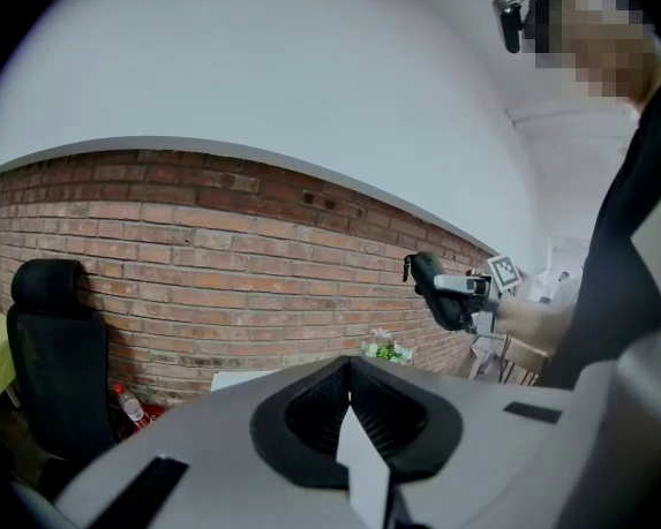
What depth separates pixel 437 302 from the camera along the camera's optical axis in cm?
27.9

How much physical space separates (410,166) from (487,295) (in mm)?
471

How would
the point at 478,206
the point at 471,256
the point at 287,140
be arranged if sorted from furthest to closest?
the point at 471,256, the point at 478,206, the point at 287,140

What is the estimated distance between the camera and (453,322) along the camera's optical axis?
0.851ft

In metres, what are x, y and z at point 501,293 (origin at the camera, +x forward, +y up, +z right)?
(0.225, -0.047, 0.298)

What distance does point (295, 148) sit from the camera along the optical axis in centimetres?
37.6

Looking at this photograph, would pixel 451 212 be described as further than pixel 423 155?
Yes

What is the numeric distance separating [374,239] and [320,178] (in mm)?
311

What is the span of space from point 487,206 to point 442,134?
53.7 cm

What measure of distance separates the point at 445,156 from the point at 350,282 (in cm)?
66.1

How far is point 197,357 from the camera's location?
48.0cm

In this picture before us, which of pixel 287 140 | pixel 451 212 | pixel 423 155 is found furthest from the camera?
pixel 451 212

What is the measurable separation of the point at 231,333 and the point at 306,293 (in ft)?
0.952

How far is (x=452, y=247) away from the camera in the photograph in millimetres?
887

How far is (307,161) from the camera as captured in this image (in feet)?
1.301

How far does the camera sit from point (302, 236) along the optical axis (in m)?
0.565

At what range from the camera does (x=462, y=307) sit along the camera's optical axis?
0.857 ft

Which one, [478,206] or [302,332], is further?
[478,206]

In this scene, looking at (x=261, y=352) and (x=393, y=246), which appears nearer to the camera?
(x=261, y=352)

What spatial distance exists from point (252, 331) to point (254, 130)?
1.897 ft

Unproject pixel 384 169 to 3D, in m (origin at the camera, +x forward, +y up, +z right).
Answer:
(0.476, 0.286, 0.159)

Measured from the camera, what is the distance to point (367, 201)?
0.631 metres

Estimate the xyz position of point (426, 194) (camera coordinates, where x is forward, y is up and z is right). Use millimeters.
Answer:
(556, 258, 340)
